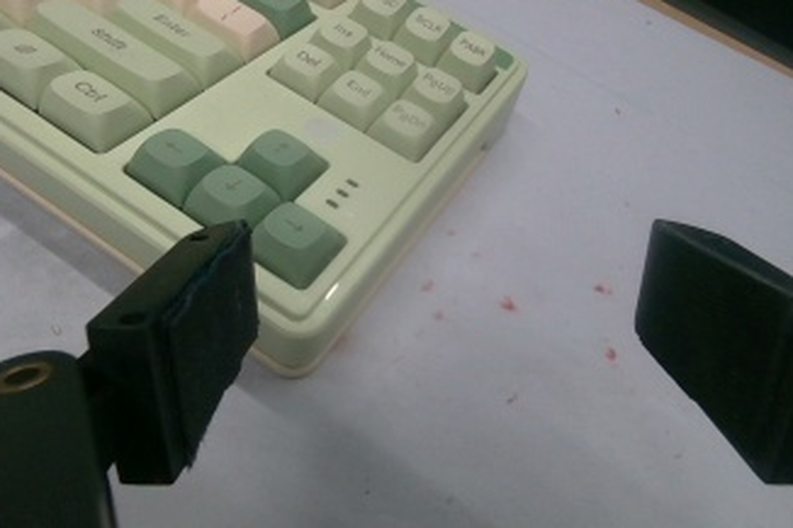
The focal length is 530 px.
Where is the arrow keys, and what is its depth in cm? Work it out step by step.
Position in the image: (237, 181)
Endpoints: (205, 176), (253, 224)
Span in the image = sqrt((253 - 205)^2 + (224 - 176)^2) = 68 px
True span: about 1.7 cm
Distance = focal length * true span / span in the image = 530 * 1.7 / 68 = 13.2 cm
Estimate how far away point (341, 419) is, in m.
0.134
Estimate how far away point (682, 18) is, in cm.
43.7
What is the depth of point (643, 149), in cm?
25.8
